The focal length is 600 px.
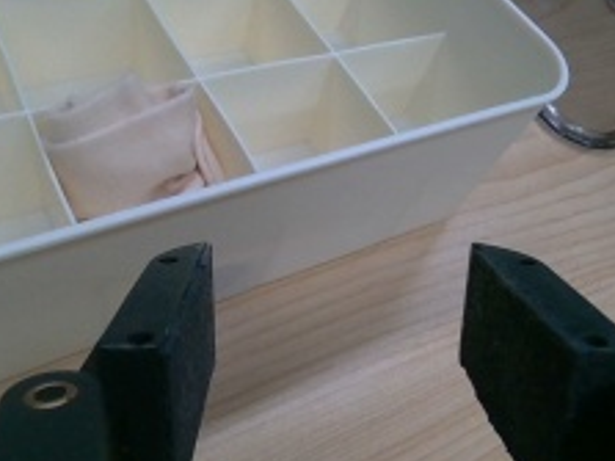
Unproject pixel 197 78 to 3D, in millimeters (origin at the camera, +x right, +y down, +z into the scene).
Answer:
(-38, -52, 207)

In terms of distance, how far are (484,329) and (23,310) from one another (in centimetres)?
11.2

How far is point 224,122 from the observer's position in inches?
7.80

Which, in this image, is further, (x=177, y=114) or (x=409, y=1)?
(x=409, y=1)

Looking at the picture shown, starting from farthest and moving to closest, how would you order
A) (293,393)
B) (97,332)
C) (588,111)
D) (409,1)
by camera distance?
(588,111), (409,1), (293,393), (97,332)

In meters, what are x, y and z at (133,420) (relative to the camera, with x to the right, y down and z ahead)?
(-0.022, 0.024, 0.074)

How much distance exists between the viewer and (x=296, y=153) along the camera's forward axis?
10.37 inches

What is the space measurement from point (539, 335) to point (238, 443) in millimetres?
133

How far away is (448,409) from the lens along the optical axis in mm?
214

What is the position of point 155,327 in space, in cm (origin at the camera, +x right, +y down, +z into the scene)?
(-2.0, 1.2, 7.6)

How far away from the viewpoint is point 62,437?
6.0 centimetres

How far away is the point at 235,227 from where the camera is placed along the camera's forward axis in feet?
0.544

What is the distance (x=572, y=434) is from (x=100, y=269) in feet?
0.374

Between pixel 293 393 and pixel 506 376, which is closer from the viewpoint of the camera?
pixel 506 376

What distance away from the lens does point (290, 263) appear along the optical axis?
0.214m

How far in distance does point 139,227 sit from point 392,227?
0.120 metres

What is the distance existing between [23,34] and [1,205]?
0.235 ft

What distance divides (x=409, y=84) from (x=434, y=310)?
0.342 ft

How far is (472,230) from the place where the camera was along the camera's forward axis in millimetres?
267

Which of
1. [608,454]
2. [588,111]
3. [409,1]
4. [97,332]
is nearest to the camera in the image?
[608,454]

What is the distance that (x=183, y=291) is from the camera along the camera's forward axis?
0.283ft

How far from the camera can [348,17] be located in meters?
0.308

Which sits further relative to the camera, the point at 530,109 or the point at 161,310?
the point at 530,109
